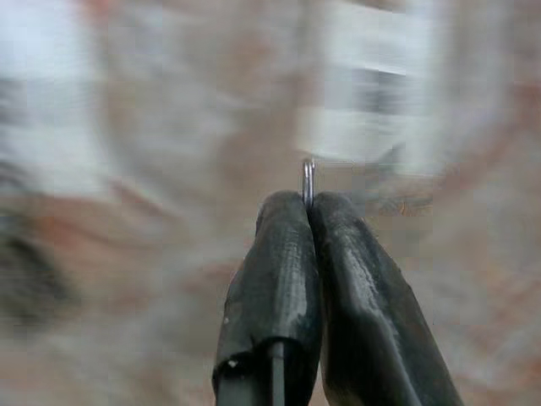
nearer of the spot at (149, 207) and the spot at (345, 249):
spot at (345, 249)
estimated depth of the spot at (192, 47) (inches):
6.5
distance camera to the spot at (493, 233) (inches):
11.0
3D distance between the spot at (207, 104) and the spot at (320, 53) (inches):
2.6
depth reading for the spot at (320, 53) (inches):
7.3
the spot at (418, 328) camera distance (inches):
2.3
camera range to the spot at (207, 104) (inches):
6.9
